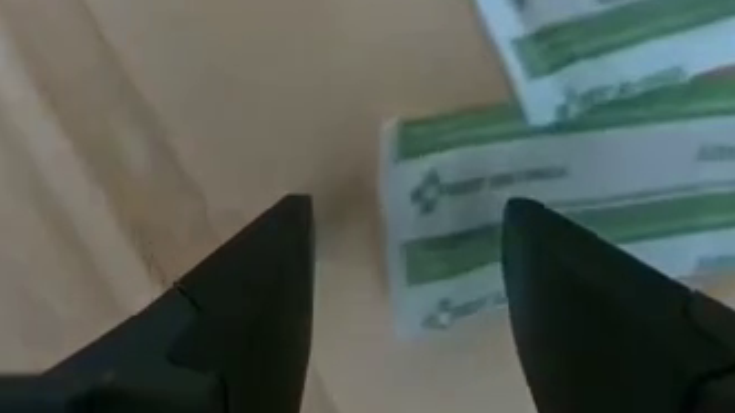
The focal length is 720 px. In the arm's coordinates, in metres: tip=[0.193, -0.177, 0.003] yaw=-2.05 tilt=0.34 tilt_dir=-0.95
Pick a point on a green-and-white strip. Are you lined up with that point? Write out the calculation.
Green-and-white strip: pixel (627, 187)
Where the gripper would land: (412, 236)
Offset right in the picture ≈ 0.037 m
Offset up in the picture ≈ 0.007 m
Picture right, in the arm's axes = (cos(yaw), sin(yaw)) = (cos(-2.05), sin(-2.05)) = (-0.461, -0.887)
Picture up, in the arm's axes = (-sin(yaw), cos(yaw)) = (0.887, -0.461)
Move = offset right · picture right + offset up · picture up = 0.037 · (-0.461, -0.887) + 0.007 · (0.887, -0.461) = (-0.011, -0.036) m
Target = tip + move = (0.193, -0.177) + (-0.011, -0.036) = (0.182, -0.213) m
Distance to move = √((-0.011)² + (-0.036)²) = 0.038 m
Lined up (within 0.02 m)? 0.038 ≥ 0.02, so no
